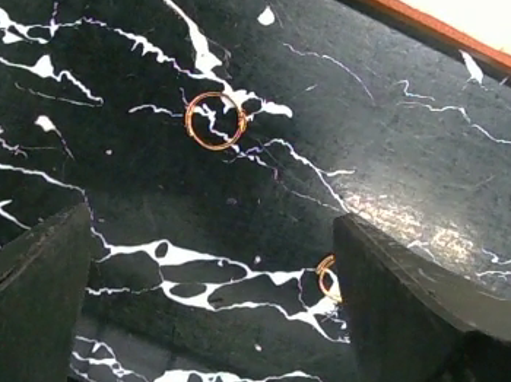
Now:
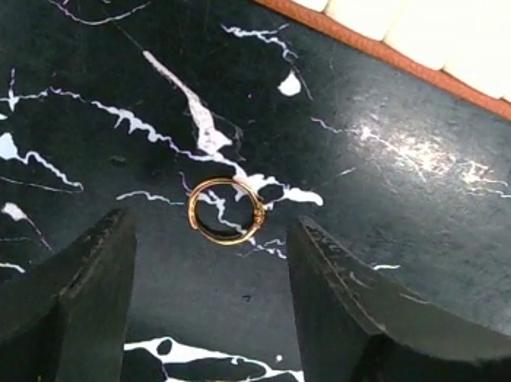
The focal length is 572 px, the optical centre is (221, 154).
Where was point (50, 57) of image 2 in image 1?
out of view
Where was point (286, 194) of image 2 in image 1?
[264, 107]
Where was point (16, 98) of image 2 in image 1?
[56, 26]
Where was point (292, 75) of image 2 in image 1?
[268, 8]
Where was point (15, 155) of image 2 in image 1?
[51, 73]
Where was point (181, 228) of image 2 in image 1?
[180, 136]
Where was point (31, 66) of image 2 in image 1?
[70, 0]
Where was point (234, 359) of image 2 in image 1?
[220, 261]
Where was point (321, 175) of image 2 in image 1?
[291, 91]
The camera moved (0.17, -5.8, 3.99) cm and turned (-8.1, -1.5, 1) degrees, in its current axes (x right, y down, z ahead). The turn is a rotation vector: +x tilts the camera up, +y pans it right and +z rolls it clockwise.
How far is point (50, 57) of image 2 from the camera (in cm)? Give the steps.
Match in image 1: out of view, so can't triangulate
Estimated depth: about 15.2 cm
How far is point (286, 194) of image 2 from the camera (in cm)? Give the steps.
Match in image 1: (264, 107)
Lens distortion: small
With the camera's turn undone = (264, 107) rotated by (8.1, 1.5, -1) degrees = (279, 23)
Parallax in y = 23 - 194 = -171 px
Pixels from centre = 23 - 154 = -131 px
Depth = (focal length * move down - pixels from centre * move ahead) / parallax = (572 * (-5.8) - (-131) * 3.99) / (-171) = (-3317.6 - (-522.69)) / (-171) = -2794.91 / (-171) = 16.3 cm
